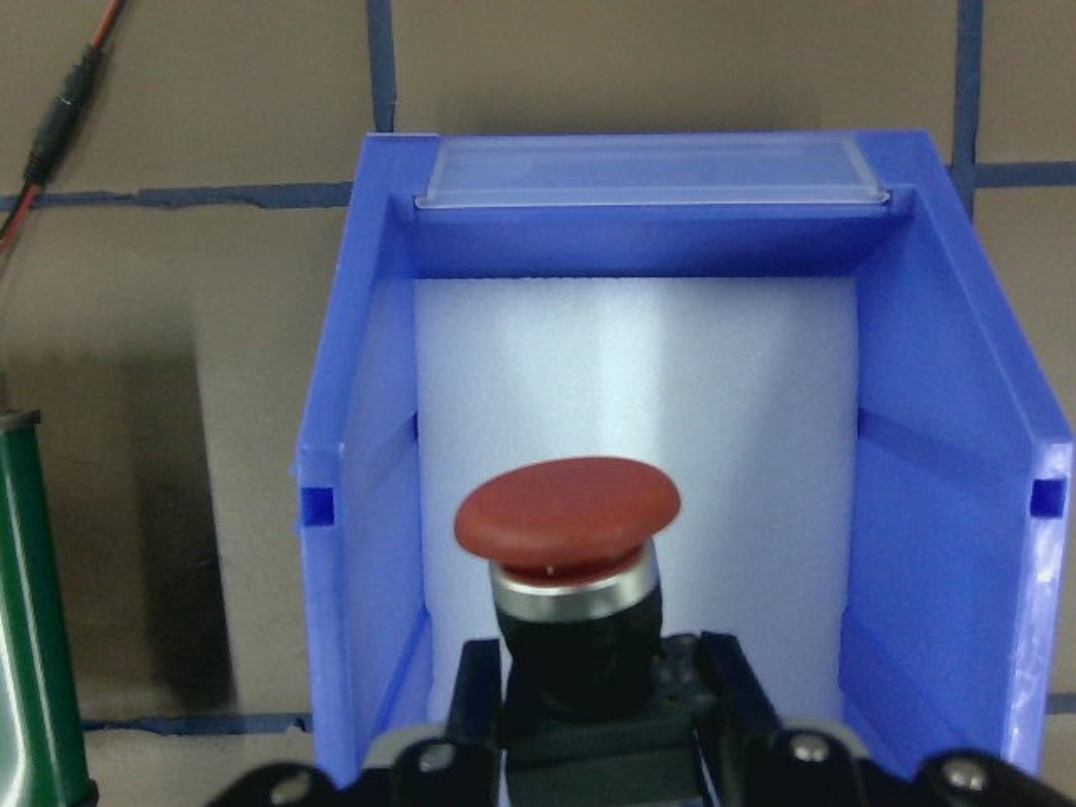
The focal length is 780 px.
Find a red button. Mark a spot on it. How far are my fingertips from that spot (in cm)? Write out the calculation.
Where the fingertips would meet: at (598, 685), depth ≈ 16.0 cm
Red button: at (584, 511), depth ≈ 14.0 cm
Ahead = object depth - fingertip depth = 14.0 - 16.0 = -2.0 cm
Right of the fingertips ≈ -0.4 cm
Down from the fingertips ≈ -3.8 cm
Distance = √(ahead² + right² + down²) = √((-2.0)² + (-0.4)² + (-3.8)²) = 4.3 cm
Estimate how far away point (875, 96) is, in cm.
31.9
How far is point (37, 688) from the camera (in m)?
0.289
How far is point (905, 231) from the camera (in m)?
0.267
